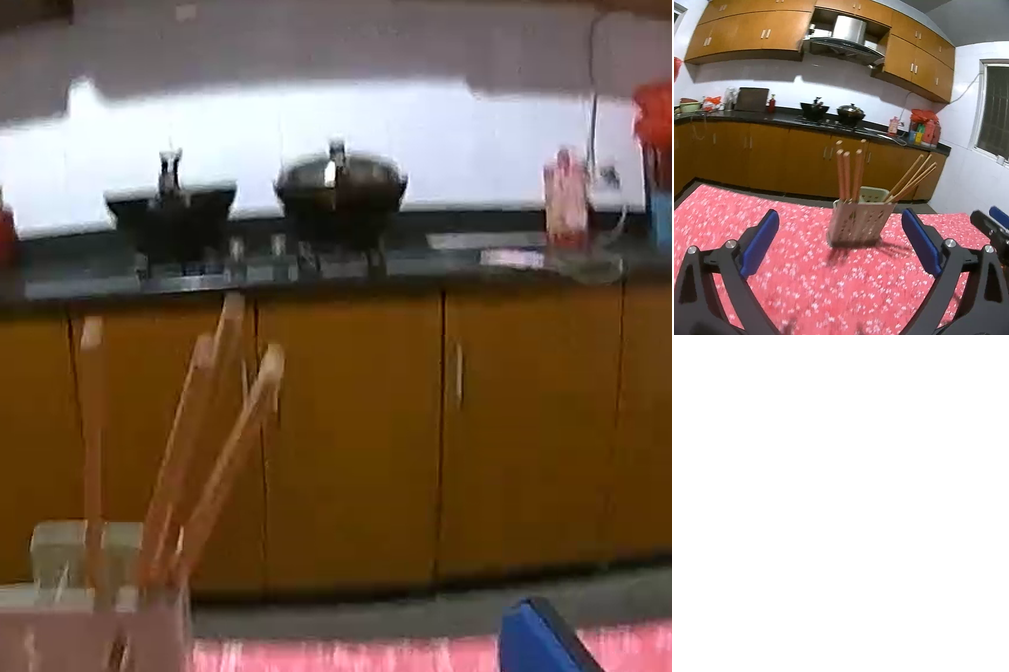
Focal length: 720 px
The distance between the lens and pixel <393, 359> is 1.42 m.
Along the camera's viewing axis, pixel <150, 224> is 1.53 m out.
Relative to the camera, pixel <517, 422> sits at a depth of 1.47 m.
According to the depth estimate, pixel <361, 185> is 1.55 m from the camera.
